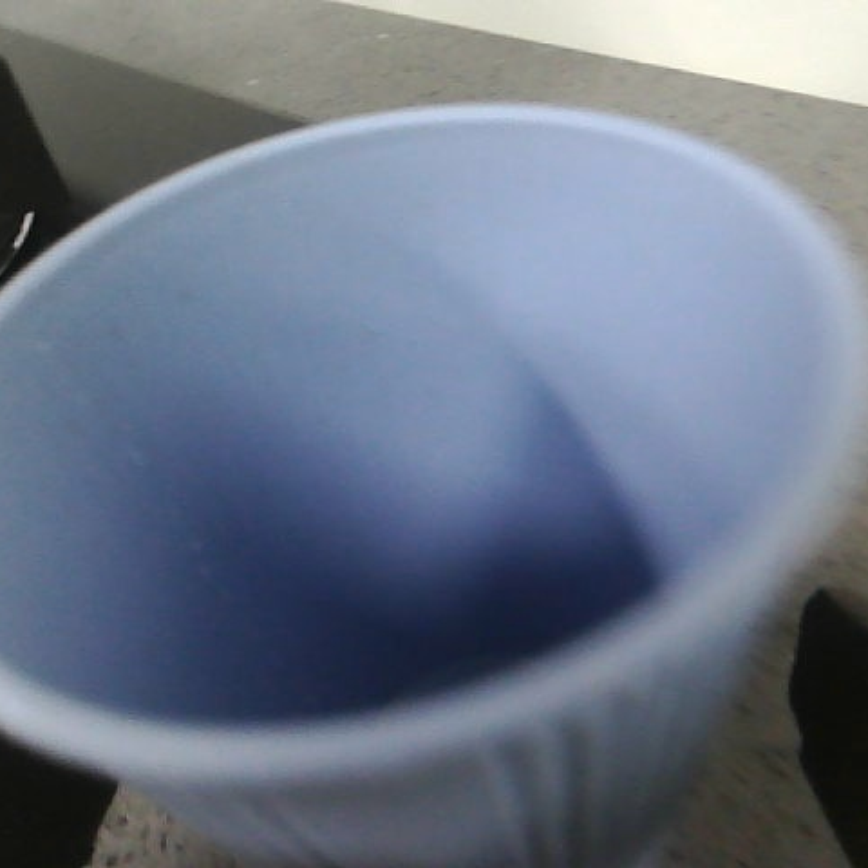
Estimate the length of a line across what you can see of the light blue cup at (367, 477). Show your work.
Real span ≈ 8.0 cm
Opposite edges: (189, 822), (558, 108)
Apparent span = √((558 − 189)² + (822 − 108)²) = 804 px
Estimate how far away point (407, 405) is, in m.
0.118
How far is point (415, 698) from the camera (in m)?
0.155
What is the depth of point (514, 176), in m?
0.102
